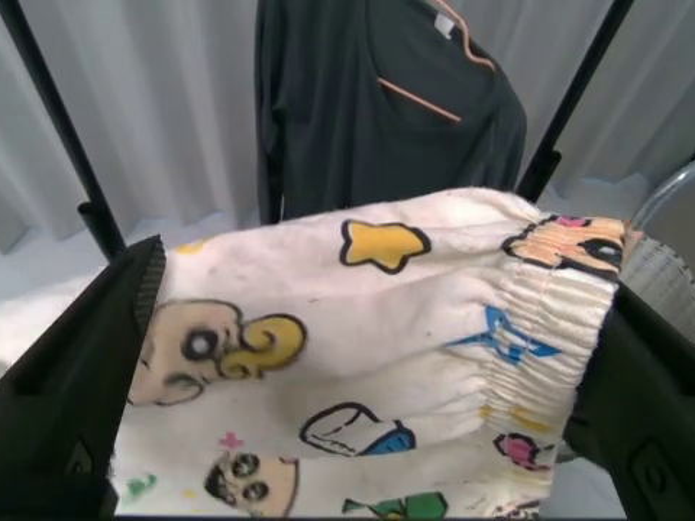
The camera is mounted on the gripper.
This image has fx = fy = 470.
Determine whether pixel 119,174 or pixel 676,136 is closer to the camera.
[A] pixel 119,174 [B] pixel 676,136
A
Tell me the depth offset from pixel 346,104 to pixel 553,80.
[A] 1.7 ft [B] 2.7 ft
B
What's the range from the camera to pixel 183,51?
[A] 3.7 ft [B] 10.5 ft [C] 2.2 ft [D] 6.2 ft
A
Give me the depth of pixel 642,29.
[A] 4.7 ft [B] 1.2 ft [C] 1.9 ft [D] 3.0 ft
A
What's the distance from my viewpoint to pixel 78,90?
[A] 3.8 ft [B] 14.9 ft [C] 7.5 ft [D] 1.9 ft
A
